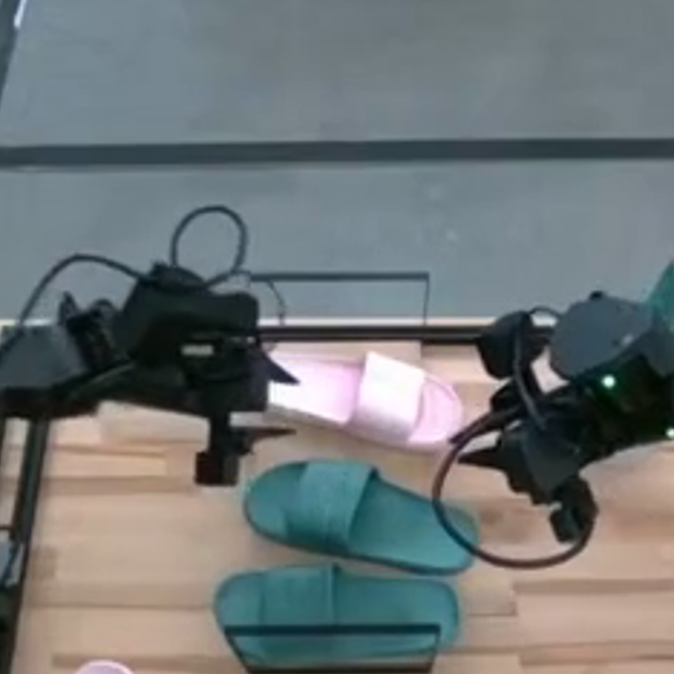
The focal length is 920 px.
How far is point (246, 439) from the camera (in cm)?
88.1
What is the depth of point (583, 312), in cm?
62.5
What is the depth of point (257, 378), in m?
0.820
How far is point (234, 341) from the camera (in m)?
0.814
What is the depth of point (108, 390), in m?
0.768
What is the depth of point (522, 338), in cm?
71.0
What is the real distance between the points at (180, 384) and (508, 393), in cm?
30.1
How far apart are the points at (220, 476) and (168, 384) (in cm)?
9.9
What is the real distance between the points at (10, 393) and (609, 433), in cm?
46.8
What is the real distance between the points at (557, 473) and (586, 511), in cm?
8.2
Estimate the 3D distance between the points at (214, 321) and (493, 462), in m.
0.316
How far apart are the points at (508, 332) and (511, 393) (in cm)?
4.8
